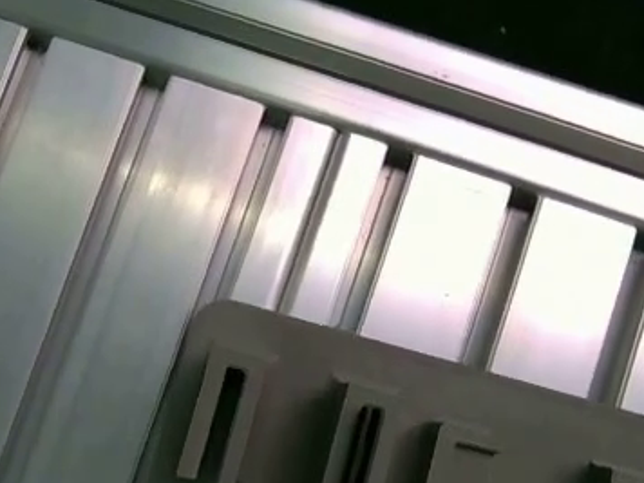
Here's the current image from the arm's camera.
[request] how far the tray near 507,420 from point 156,239
Reply in plain English.
[reply] From the tray near 507,420 to point 156,239 it is 114 millimetres.
[request] From where this photo was taken, how far away is point 549,359? Reply in plain English.
[reply] Seen from the camera, point 549,359 lies at a depth of 221 millimetres.
[request] How far away from the viewer does the tray near 507,420 sit? Reply in plain English.
[reply] The z-distance from the camera to the tray near 507,420 is 209 millimetres.
[request] Compute the depth of point 299,312 in camera coordinates. Reply in plain English.
[reply] The picture puts point 299,312 at a depth of 212 millimetres.
[request] How far away from the viewer does point 113,18 sit? Reply in plain English.
[reply] The picture puts point 113,18 at a depth of 219 millimetres.
[request] Need depth of point 561,480 from the camera. Reply in plain English.
[reply] Seen from the camera, point 561,480 lies at a depth of 206 millimetres.
